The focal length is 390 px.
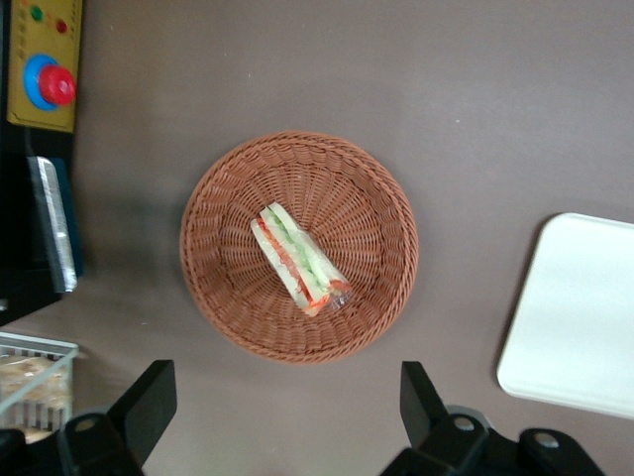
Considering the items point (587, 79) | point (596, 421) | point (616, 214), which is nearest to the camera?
point (587, 79)

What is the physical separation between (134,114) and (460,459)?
0.539 meters

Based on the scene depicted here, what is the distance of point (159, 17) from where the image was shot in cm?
47.2

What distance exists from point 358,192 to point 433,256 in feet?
0.442

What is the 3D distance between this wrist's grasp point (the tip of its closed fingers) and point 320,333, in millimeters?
365

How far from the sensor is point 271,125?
1.614 ft

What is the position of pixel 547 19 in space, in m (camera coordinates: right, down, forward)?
(0.267, -0.262, 0.448)

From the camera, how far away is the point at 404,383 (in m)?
0.139

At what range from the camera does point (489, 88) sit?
0.467 metres

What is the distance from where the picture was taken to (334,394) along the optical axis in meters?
0.571

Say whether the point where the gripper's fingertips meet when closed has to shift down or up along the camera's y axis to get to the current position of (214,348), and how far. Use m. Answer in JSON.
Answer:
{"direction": "down", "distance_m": 0.103}

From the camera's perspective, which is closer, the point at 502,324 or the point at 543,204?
the point at 543,204

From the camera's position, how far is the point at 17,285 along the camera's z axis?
0.447 m

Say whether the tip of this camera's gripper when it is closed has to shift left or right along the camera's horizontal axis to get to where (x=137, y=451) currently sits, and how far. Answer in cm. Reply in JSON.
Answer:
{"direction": "left", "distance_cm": 4.4}

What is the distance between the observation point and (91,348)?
22.75 inches

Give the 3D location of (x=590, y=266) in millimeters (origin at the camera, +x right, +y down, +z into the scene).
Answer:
(358, 30, 503)

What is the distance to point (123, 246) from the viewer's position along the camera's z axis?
1.768 ft

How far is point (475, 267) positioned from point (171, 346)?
44.9 centimetres

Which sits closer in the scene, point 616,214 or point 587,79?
point 587,79

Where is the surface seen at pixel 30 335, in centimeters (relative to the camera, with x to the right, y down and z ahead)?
(-43.8, 14.0, 57.8)

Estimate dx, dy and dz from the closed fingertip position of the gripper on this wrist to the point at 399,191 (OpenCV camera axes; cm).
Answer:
(10.4, -11.2, 28.0)

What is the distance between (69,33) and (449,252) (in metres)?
0.536

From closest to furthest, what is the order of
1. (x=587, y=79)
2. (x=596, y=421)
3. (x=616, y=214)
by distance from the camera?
1. (x=587, y=79)
2. (x=616, y=214)
3. (x=596, y=421)

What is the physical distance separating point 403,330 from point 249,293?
0.223 m

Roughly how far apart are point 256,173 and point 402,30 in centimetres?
24.8

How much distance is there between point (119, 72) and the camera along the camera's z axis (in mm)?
488
